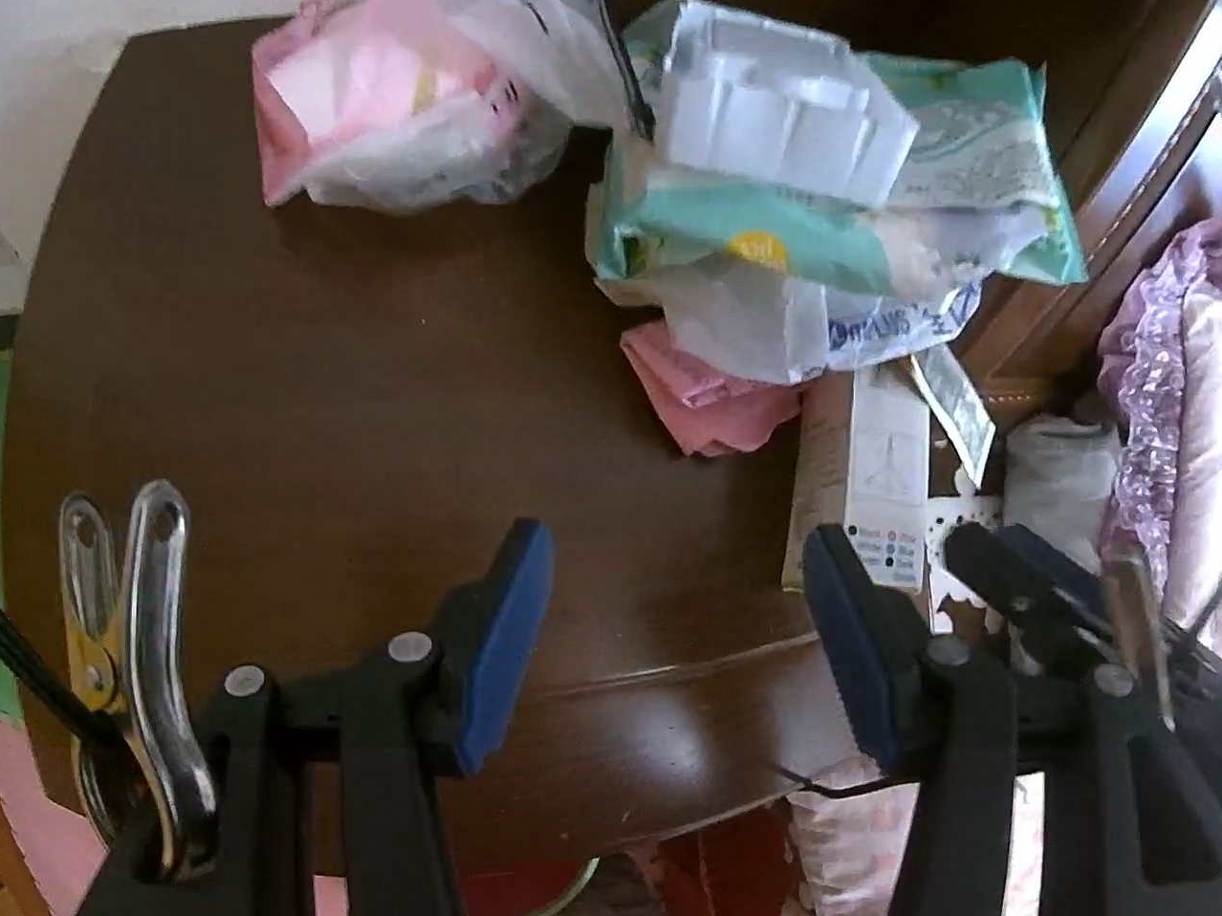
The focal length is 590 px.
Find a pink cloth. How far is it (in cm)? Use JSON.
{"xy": [699, 391], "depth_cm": 23.6}
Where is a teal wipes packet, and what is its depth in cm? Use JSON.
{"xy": [842, 209], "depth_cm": 17.4}
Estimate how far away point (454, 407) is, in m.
0.218
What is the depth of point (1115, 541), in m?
0.330
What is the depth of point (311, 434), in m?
0.192
